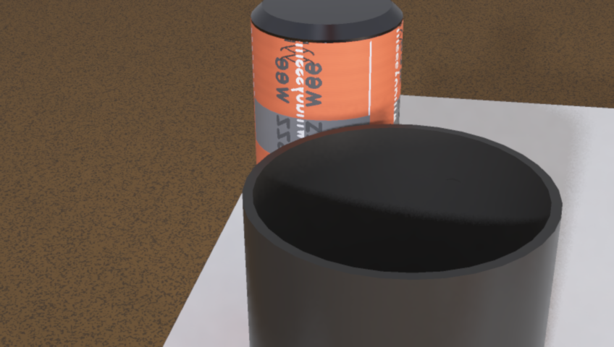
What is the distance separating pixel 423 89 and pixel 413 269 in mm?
1083

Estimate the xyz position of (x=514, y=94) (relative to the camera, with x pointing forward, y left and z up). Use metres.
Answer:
(1.375, -0.301, 0.115)

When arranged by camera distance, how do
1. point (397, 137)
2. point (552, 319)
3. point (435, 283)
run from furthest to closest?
point (552, 319) > point (397, 137) > point (435, 283)

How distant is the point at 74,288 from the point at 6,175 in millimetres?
282

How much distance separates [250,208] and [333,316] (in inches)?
1.60

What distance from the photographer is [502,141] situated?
535 millimetres

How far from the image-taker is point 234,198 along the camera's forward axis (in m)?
1.111

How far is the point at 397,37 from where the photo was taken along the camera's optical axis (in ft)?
1.058

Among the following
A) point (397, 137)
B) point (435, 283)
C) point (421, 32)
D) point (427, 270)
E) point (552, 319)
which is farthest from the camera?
point (421, 32)

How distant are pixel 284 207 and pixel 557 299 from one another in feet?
0.509

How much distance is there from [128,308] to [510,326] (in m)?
0.715

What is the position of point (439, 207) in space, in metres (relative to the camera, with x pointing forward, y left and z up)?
(0.319, -0.044, -0.012)

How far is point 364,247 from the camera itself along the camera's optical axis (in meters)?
0.330

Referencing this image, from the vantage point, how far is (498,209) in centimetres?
30.3

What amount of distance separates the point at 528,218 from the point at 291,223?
75 millimetres

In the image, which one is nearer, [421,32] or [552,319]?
[552,319]

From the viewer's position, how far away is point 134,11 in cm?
173.1

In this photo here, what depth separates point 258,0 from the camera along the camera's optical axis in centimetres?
178.4

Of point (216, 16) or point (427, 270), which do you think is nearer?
point (427, 270)

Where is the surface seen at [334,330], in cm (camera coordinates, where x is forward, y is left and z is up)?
(24.5, -0.7, -4.1)

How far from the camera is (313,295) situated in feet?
0.797

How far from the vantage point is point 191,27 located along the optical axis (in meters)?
1.653

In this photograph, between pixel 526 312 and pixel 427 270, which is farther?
pixel 427 270
